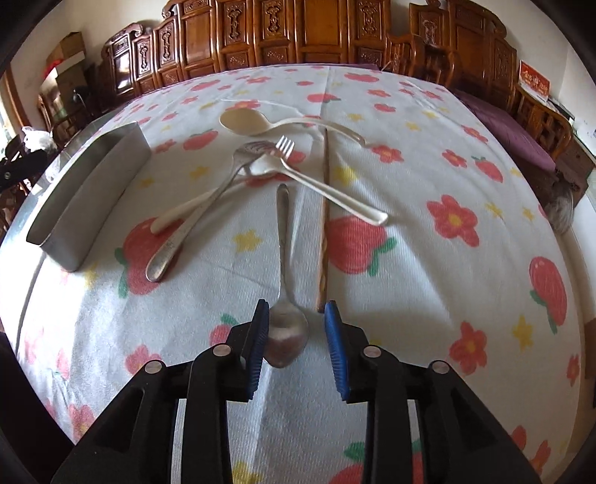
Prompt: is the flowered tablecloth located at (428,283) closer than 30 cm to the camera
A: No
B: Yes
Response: B

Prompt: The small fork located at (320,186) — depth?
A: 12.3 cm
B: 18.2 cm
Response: B

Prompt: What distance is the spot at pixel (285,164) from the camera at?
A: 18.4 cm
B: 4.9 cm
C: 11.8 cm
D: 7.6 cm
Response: A

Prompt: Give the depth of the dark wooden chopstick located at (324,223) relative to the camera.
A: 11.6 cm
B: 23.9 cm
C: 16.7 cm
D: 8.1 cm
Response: C

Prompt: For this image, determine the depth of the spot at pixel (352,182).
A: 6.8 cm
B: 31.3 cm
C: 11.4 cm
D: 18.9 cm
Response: D

